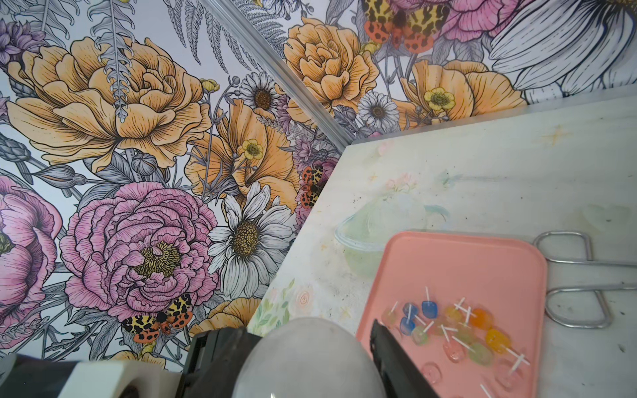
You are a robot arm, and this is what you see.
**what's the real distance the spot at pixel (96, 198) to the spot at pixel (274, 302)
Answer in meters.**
0.483 meters

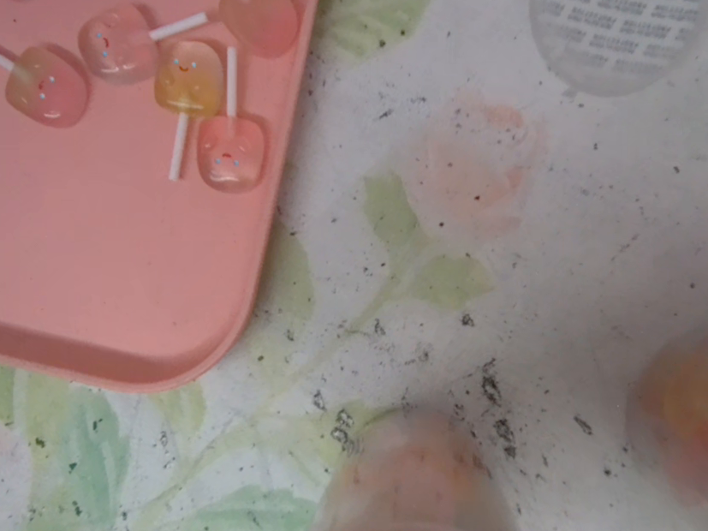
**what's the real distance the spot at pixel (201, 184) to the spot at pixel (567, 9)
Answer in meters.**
0.134 meters

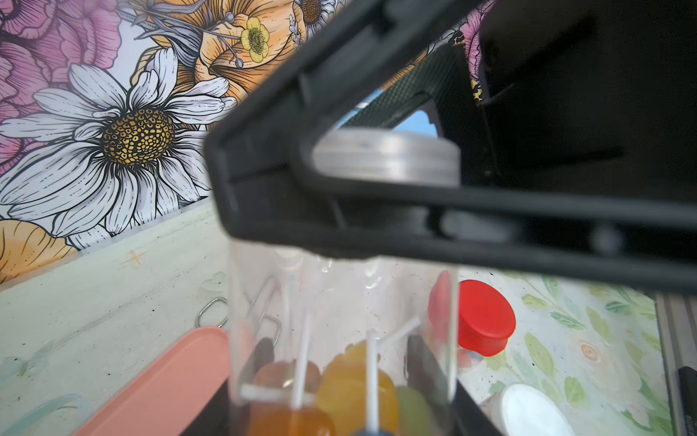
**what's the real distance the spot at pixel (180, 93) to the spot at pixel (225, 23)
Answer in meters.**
0.134 meters

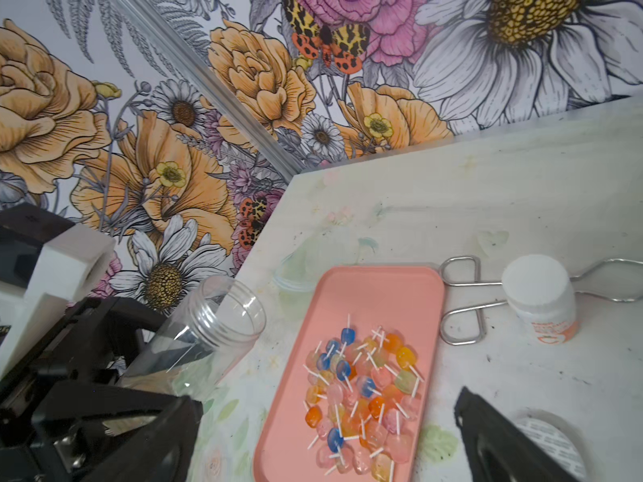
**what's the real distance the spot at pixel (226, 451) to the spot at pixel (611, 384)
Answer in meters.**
0.482 meters

